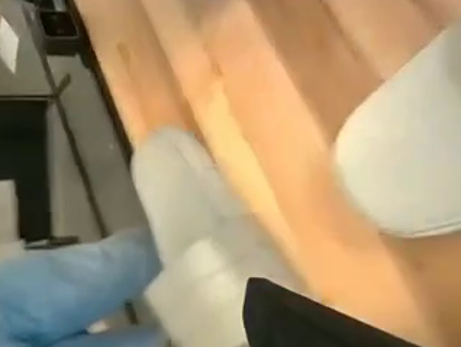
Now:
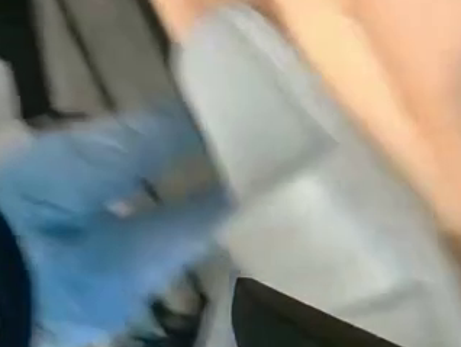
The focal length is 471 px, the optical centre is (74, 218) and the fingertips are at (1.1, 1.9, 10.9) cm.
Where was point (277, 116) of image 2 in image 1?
[193, 204]
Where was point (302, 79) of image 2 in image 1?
[215, 182]
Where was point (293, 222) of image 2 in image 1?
[198, 280]
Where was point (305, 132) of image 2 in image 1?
[212, 217]
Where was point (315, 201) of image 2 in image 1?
[212, 262]
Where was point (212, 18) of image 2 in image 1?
[158, 134]
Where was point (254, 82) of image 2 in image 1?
[180, 179]
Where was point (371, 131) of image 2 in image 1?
[262, 223]
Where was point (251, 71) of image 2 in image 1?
[179, 172]
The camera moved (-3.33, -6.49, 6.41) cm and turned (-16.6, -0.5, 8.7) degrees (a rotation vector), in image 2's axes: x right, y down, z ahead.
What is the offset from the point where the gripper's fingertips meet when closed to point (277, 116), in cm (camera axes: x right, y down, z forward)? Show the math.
Same point in image 1: (193, 204)
Lens distortion: small
Corrected for the turn = (193, 204) rotated by (16.6, 0.5, -8.7) degrees = (190, 43)
Parallax in x = 190 − 277 = -87 px
Pixels from centre = 190 − 74 = 116 px
Depth = (focal length × move right − pixels from centre × move ahead) ÷ parallax = (471 × (-3.33) − 116 × 6.41) ÷ (-87) = (-1568.43 − 743.56) ÷ (-87) = -2311.99 ÷ (-87) = 26.6 cm
Right of the camera = (x − centre x) × depth ÷ focal length = (277 − 74) × 26.6 ÷ 471 = 11.5 cm
Down from the camera = (y − centre y) × depth ÷ focal length = (116 − 218) × 26.6 ÷ 471 = -5.8 cm
From the fingertips = (right, down, depth) − fingertips = (11.5, -5.8, 26.6) − (1.1, 1.9, 10.9) = (10.4, -7.7, 15.7) cm
Between the fingers? no
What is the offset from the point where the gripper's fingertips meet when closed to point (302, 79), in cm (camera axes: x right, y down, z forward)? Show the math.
Same point in image 1: (215, 182)
Lens distortion: small
Corrected for the turn = (215, 182) rotated by (16.6, 0.5, -8.7) degrees = (212, 14)
Parallax in x = 212 − 302 = -90 px
Pixels from centre = 212 − 74 = 138 px
Depth = (focal length × move right − pixels from centre × move ahead) ÷ parallax = (471 × (-3.33) − 138 × 6.41) ÷ (-90) = (-1568.43 − 884.58) ÷ (-90) = -2453.01 ÷ (-90) = 27.3 cm
Right of the camera ≈ 13.3 cm
Down from the camera ≈ -8.2 cm
From the fingertips = (right, down, depth) − fingertips = (13.3, -8.2, 27.3) − (1.1, 1.9, 10.9) = (12.2, -10.1, 16.4) cm
Between the fingers? no
